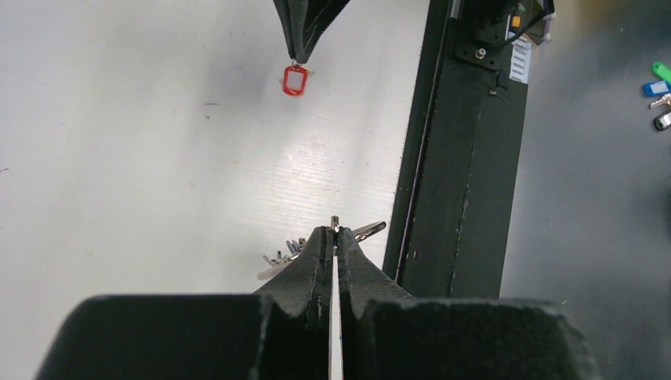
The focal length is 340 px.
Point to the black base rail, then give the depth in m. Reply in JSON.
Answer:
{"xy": [451, 158], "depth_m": 0.435}

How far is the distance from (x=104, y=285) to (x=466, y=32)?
0.53 m

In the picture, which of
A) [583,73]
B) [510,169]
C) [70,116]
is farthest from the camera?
[583,73]

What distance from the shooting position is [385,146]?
1.378 feet

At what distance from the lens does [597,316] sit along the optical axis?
0.44m

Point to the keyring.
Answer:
[335, 224]

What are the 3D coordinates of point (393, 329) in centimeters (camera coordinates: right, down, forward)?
(0.5, 1.3, 3.2)

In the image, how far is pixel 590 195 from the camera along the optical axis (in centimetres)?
46.7

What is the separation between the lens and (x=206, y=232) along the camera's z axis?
369mm

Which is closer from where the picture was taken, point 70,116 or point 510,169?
point 70,116

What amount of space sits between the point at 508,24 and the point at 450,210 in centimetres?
28.3

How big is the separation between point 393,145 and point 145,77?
0.966 ft

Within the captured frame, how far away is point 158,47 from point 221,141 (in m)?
0.13

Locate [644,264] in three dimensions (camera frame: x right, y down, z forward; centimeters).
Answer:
(41.9, 9.8, 46.7)

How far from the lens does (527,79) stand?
0.47m

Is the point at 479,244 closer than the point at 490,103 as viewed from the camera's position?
Yes

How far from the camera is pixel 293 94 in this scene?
40.8 cm

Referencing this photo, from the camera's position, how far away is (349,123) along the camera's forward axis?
416 millimetres

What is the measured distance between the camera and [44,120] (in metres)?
0.35
